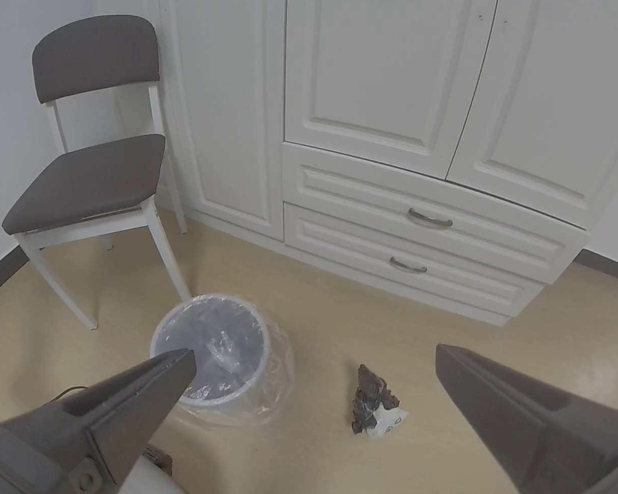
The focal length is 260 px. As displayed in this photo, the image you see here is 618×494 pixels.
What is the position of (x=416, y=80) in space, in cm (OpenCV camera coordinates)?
(20.8, -31.5, 42.0)

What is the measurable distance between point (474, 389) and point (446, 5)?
548mm

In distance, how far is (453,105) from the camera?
0.422 meters

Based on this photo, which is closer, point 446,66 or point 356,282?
point 446,66

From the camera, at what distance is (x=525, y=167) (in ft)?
1.416

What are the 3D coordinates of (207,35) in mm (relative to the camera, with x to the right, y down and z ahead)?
(-254, -516, 499)

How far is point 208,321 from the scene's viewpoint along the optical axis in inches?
21.78

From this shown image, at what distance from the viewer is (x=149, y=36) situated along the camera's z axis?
50.5 centimetres

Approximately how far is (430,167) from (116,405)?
23.81 inches

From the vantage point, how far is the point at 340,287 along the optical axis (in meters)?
0.872

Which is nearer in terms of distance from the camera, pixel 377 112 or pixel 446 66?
pixel 446 66

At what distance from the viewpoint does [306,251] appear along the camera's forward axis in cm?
87.2

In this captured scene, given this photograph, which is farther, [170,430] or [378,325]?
[378,325]

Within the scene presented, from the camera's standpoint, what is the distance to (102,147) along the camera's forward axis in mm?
609

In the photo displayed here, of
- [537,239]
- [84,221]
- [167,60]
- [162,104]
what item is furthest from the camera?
[162,104]

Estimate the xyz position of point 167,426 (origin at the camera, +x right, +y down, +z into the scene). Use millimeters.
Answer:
(-343, 446, 529)

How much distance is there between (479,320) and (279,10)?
1043 mm

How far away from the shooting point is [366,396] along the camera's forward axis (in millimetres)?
517

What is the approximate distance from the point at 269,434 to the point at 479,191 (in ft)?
2.402

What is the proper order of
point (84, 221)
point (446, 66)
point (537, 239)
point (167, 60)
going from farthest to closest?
point (167, 60)
point (537, 239)
point (84, 221)
point (446, 66)

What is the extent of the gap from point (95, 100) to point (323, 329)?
1357mm

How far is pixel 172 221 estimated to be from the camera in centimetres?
105.3

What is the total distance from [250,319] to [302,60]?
55.6cm
